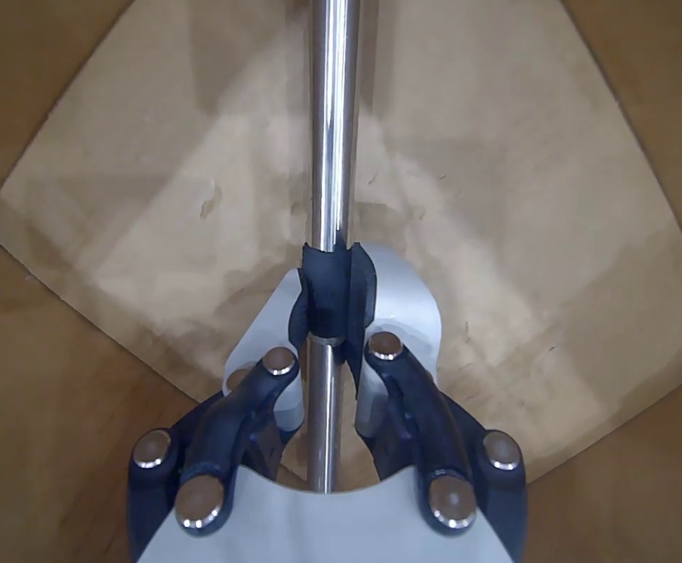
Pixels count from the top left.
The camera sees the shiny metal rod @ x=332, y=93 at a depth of 0.095 metres.
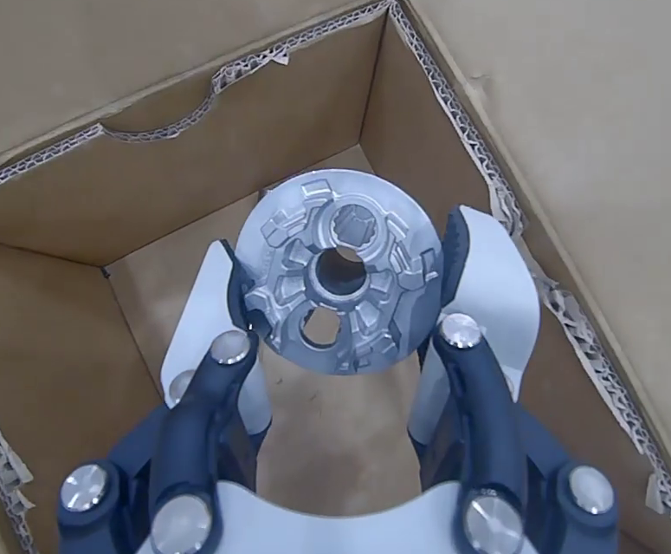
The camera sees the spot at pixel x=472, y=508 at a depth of 0.066 metres.
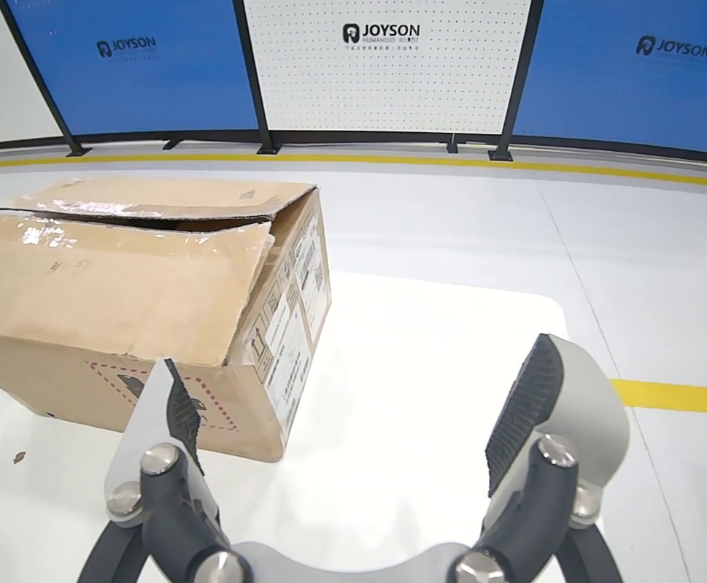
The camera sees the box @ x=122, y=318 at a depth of 0.259 metres.
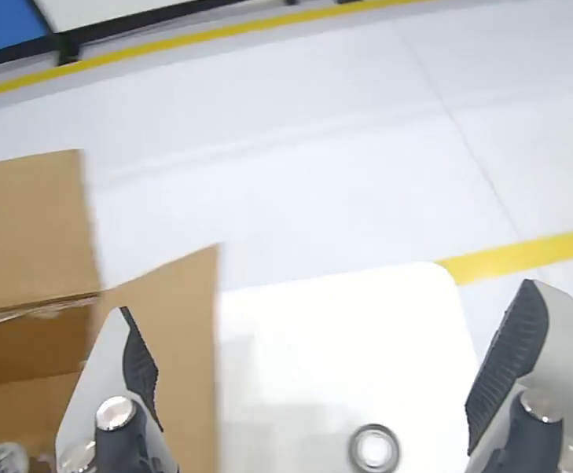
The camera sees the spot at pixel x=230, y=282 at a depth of 1.192 metres.
